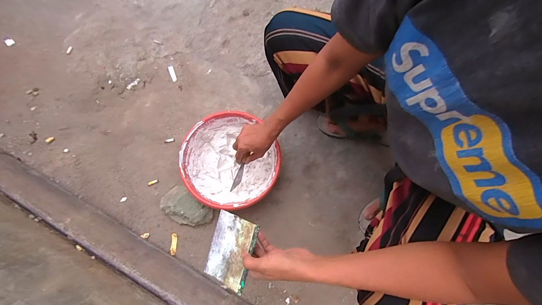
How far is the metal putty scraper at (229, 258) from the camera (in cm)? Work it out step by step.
Edges: (242, 218), (224, 286)
Physical size ≈ 12.5 cm
Size in the image = √((242 − 224)² + (286 − 218)²) = 70 px
Focal length ≈ 240 px
Distance from the camera = focal length × physical size ÷ size in the image = 240 × 12.5 ÷ 70 = 42.9 cm
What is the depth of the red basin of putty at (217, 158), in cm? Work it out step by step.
Edges: (178, 160), (281, 160)
Physical size ≈ 28.6 cm
Size in the image = 281 − 178 = 103 px
Distance from the camera = focal length × physical size ÷ size in the image = 240 × 28.6 ÷ 103 = 66.6 cm
